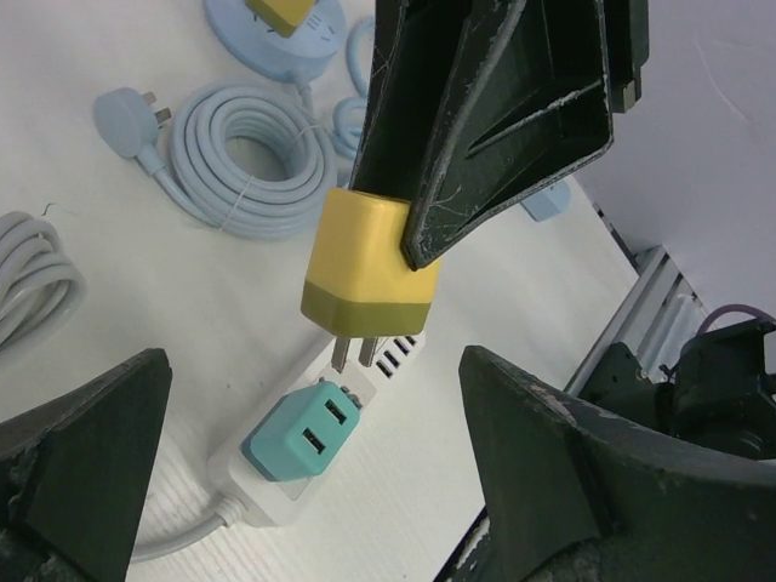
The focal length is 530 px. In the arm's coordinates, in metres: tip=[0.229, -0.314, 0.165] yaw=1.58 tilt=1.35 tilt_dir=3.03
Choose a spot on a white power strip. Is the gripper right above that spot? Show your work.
White power strip: pixel (275, 500)
Going straight down, the gripper lands at: (170, 439)
Error right in the picture ≈ 0.048 m
Error up in the picture ≈ -0.029 m
Picture right, in the arm's axes = (cos(yaw), sin(yaw)) = (cos(1.58), sin(1.58)) = (-0.009, 1.000)
Picture up, in the arm's axes = (-sin(yaw), cos(yaw)) = (-1.000, -0.009)
Move = error right * picture right + error up * picture up = 0.048 * (-0.009, 1.000) + (-0.029) * (-1.000, -0.009) = (0.029, 0.048) m
Target = tip + move = (0.229, -0.314) + (0.029, 0.048) = (0.258, -0.266) m
Distance to move = sqrt(0.029^2 + 0.048^2) = 0.056 m
Lined up (within 0.02 m)? 0.056 >= 0.02, so no
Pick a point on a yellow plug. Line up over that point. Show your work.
Yellow plug: pixel (367, 296)
Going straight down, the gripper lands at: (170, 439)
Error right in the picture ≈ 0.015 m
Error up in the picture ≈ 0.020 m
Picture right, in the arm's axes = (cos(yaw), sin(yaw)) = (cos(1.58), sin(1.58)) = (-0.009, 1.000)
Picture up, in the arm's axes = (-sin(yaw), cos(yaw)) = (-1.000, -0.009)
Move = error right * picture right + error up * picture up = 0.015 * (-0.009, 1.000) + 0.020 * (-1.000, -0.009) = (-0.020, 0.015) m
Target = tip + move = (0.229, -0.314) + (-0.020, 0.015) = (0.209, -0.299) m
Distance to move = sqrt((-0.020)^2 + 0.015^2) = 0.025 m
Lined up to begin with (within 0.02 m)? 0.025 >= 0.02, so no
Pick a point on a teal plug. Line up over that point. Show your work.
Teal plug: pixel (292, 443)
Going straight down, the gripper lands at: (170, 439)
Error right in the picture ≈ 0.033 m
Error up in the picture ≈ -0.010 m
Picture right, in the arm's axes = (cos(yaw), sin(yaw)) = (cos(1.58), sin(1.58)) = (-0.009, 1.000)
Picture up, in the arm's axes = (-sin(yaw), cos(yaw)) = (-1.000, -0.009)
Move = error right * picture right + error up * picture up = 0.033 * (-0.009, 1.000) + (-0.010) * (-1.000, -0.009) = (0.010, 0.033) m
Target = tip + move = (0.229, -0.314) + (0.010, 0.033) = (0.239, -0.281) m
Distance to move = sqrt(0.010^2 + 0.033^2) = 0.034 m
Lined up to begin with (within 0.02 m)? 0.034 >= 0.02, so no
